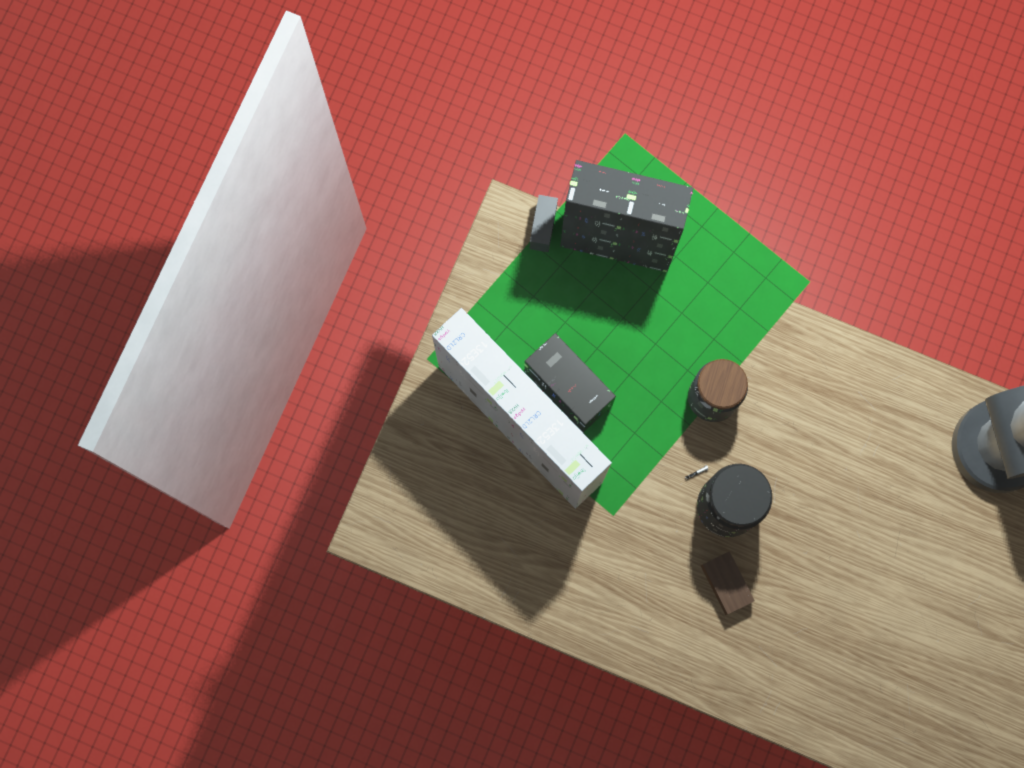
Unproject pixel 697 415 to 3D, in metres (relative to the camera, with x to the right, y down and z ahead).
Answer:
(0.265, 0.045, 2.281)

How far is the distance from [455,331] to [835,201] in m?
1.192

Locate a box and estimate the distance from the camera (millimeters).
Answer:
(519, 408), 2080 millimeters

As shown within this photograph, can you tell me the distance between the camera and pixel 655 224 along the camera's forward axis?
2120 millimetres

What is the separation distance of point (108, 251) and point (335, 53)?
57.6 centimetres

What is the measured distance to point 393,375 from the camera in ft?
9.739

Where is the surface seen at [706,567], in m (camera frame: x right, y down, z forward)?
(0.271, 0.255, 2.224)

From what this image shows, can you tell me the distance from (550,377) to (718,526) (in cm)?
30.9

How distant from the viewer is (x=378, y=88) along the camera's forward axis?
3.073 m

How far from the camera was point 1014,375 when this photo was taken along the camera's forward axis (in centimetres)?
297.0

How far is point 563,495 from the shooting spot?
225.9cm

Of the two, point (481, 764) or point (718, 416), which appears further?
point (481, 764)

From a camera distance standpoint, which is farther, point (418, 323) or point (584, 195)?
point (418, 323)

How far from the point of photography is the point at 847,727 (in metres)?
2.210

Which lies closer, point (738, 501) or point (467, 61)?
point (738, 501)

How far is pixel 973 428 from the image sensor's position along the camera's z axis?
2.253 m

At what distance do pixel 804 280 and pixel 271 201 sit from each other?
779 millimetres

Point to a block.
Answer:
(727, 583)

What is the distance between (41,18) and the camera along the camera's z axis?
10.166ft
